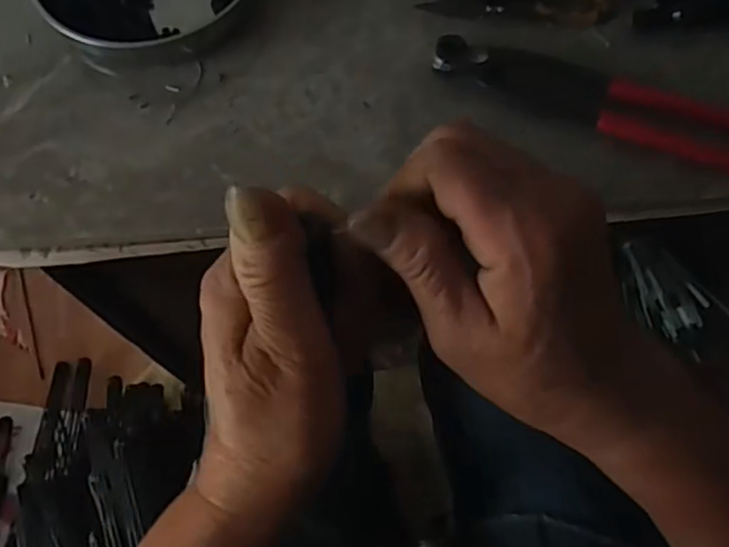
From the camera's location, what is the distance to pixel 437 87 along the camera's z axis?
0.382 metres

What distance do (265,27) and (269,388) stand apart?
0.271 m

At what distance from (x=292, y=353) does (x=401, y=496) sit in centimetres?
31.3

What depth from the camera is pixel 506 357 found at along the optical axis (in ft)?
0.705

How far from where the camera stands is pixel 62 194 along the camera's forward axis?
14.24 inches

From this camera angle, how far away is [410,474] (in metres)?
0.496

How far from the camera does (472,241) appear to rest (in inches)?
8.31

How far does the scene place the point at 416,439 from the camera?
0.502 metres

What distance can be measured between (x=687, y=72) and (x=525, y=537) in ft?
1.058

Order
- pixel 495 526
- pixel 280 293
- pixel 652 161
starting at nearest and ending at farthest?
pixel 280 293, pixel 652 161, pixel 495 526

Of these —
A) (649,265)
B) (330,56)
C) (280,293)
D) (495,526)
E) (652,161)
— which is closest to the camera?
(280,293)

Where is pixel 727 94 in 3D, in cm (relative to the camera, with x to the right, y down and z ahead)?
(21.4, -10.6, 38.7)

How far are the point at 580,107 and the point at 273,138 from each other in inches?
6.98

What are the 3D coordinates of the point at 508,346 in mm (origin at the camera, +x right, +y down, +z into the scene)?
(46, 23, 213)

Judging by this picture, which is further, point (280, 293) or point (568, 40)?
point (568, 40)

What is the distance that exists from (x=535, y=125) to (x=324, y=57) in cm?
13.4

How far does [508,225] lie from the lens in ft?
0.664

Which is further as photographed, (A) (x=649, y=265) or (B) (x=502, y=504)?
(A) (x=649, y=265)

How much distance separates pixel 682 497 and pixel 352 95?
26.5 cm

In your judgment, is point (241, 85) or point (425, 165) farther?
point (241, 85)

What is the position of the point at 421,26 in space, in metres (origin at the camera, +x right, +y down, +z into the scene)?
(0.035, -0.155, 0.405)

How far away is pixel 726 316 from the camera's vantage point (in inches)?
41.10

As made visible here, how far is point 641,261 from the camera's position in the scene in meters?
1.164
